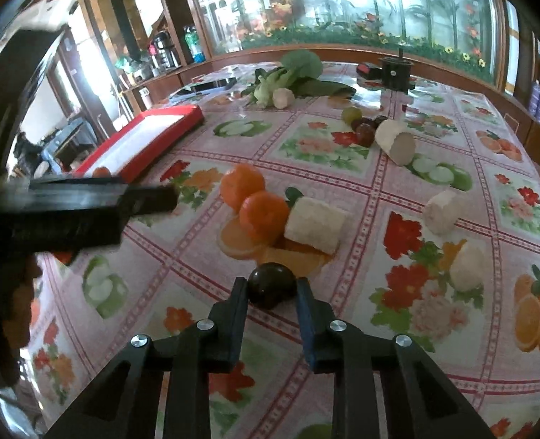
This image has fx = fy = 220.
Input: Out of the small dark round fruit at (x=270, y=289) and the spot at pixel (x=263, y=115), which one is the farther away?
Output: the spot at pixel (x=263, y=115)
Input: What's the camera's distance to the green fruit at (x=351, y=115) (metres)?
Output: approx. 0.226 meters
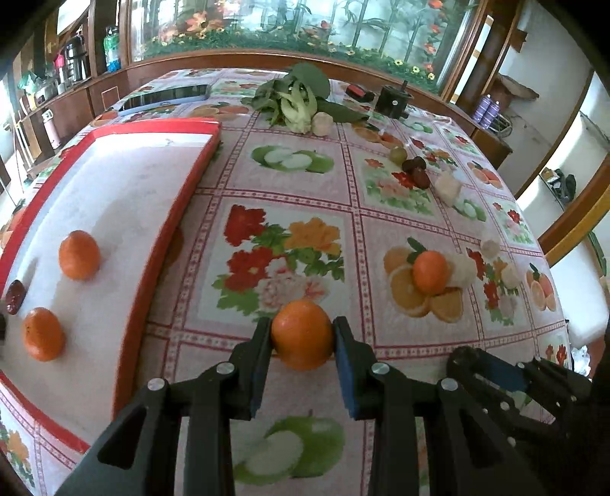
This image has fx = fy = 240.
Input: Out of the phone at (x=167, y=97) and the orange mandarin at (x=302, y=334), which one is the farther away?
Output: the phone
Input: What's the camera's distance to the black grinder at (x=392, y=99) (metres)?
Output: approx. 0.348 meters
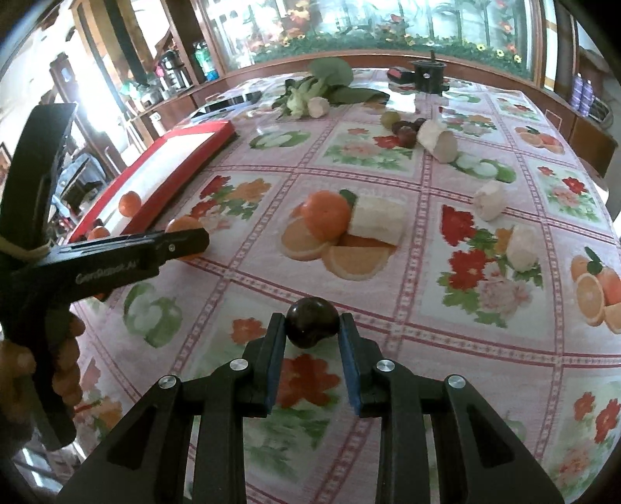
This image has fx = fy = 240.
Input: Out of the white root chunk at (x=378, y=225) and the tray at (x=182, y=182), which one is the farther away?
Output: the tray
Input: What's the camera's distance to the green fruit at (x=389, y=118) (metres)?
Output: approx. 0.236 meters
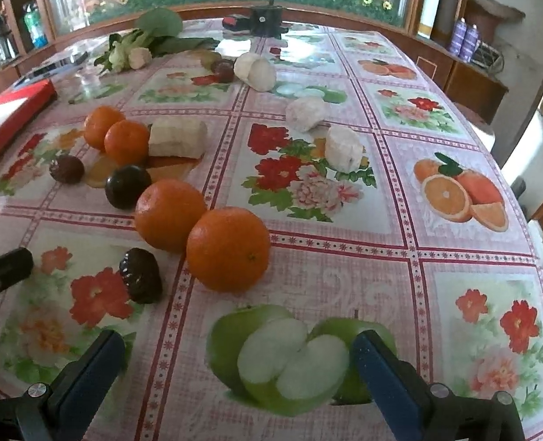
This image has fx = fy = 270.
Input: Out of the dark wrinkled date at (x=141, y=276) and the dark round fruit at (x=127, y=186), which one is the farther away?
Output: the dark round fruit
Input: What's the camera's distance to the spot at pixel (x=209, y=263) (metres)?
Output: approx. 0.103 meters
